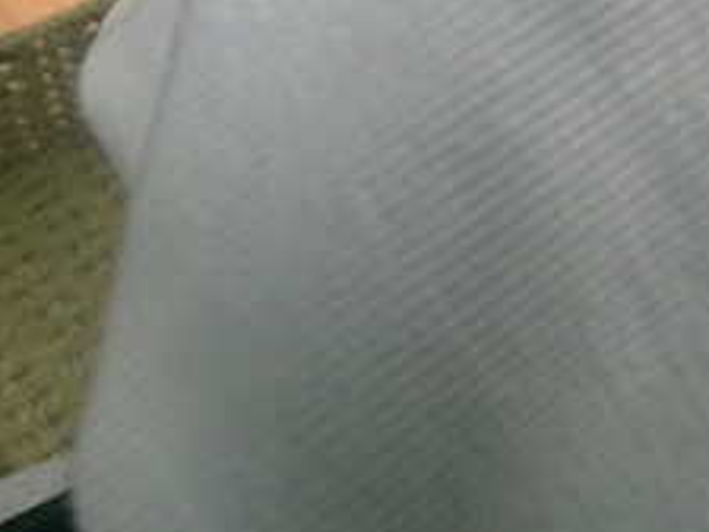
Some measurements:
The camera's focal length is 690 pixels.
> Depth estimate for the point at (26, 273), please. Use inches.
11.0 inches.
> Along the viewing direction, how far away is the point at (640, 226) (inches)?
2.0 inches.
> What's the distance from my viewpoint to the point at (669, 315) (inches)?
2.1 inches.
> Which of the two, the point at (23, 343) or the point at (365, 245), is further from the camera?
The point at (23, 343).
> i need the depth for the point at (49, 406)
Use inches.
10.2 inches.
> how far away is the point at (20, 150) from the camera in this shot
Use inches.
11.3 inches.
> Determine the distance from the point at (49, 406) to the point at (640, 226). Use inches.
9.9 inches.
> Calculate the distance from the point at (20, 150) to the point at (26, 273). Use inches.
2.0 inches.
